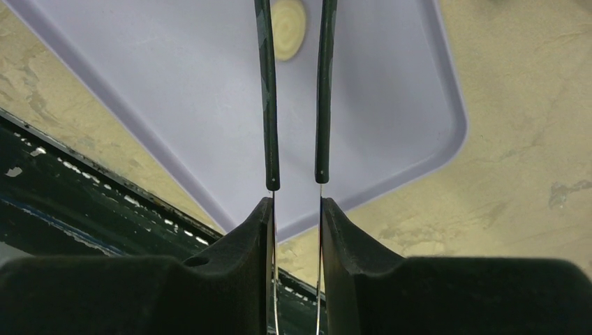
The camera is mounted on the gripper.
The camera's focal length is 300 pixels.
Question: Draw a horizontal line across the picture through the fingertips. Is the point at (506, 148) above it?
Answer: Yes

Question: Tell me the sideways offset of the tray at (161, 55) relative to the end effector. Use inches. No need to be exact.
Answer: Left: 4 in

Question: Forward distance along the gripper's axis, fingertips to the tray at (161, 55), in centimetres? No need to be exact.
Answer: 10 cm

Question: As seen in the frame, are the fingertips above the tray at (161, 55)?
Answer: No

